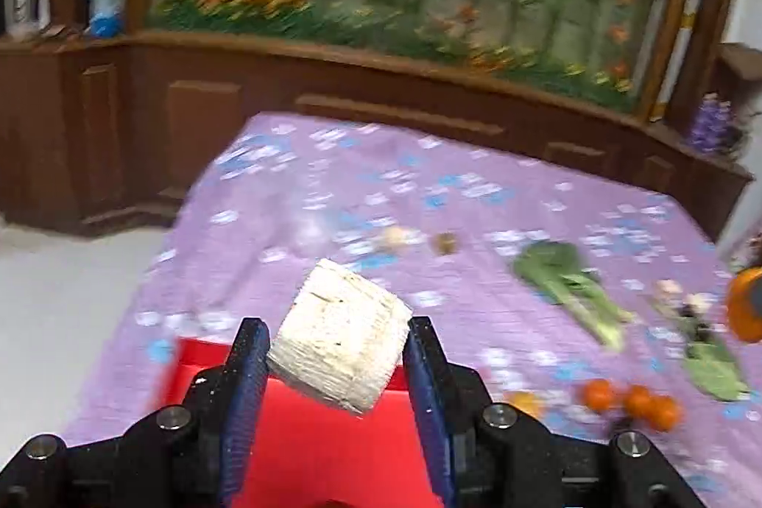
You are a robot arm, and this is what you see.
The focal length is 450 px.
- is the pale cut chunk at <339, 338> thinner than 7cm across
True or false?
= true
